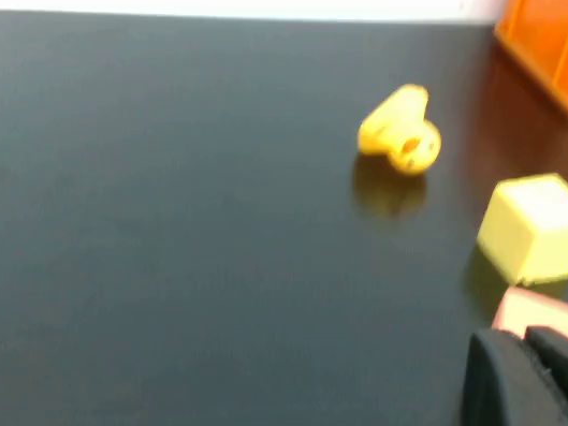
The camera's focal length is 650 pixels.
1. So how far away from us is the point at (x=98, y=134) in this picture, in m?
0.430 metres
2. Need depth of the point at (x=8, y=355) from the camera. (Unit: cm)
27.8 centimetres
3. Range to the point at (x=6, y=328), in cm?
29.0 centimetres
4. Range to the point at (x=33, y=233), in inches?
13.5 inches
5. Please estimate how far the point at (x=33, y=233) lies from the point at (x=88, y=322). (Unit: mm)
73 millimetres
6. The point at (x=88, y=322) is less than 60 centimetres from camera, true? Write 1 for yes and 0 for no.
1
